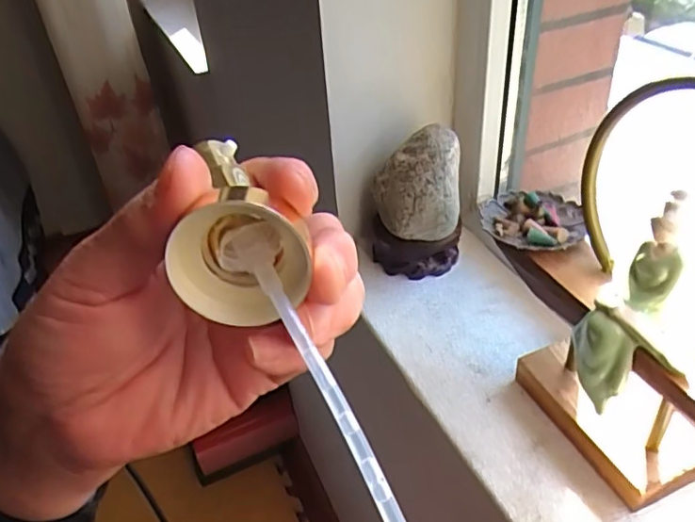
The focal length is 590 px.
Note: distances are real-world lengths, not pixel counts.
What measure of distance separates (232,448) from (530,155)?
995mm

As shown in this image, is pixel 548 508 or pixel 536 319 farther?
pixel 536 319

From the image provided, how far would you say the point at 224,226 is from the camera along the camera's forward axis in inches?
6.41

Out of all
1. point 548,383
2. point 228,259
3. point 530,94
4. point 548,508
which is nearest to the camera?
point 228,259

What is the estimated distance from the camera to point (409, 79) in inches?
20.30

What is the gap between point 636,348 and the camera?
36.0 cm

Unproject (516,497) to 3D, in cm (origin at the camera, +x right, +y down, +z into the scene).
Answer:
(11.8, 16.6, 41.4)

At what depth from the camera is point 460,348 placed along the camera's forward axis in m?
0.525

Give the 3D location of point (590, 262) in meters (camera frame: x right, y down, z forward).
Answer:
(0.179, 0.001, 0.434)

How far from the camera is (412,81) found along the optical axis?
51.9cm

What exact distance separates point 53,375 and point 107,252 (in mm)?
49

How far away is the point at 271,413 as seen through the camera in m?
1.325

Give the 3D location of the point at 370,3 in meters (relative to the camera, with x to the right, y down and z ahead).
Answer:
(0.014, -0.153, 0.352)

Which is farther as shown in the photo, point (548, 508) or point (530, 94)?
point (530, 94)

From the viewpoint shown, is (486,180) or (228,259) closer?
(228,259)

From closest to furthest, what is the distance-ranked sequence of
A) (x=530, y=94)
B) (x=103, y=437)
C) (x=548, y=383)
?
(x=103, y=437) → (x=548, y=383) → (x=530, y=94)

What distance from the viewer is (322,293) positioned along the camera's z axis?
0.156 metres

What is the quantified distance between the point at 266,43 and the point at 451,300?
18.39 inches

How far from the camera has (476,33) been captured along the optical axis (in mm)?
578

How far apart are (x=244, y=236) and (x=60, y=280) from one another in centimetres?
5.9

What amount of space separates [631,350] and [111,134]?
131.2cm

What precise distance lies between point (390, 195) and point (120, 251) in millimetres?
409

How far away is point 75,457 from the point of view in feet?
0.679
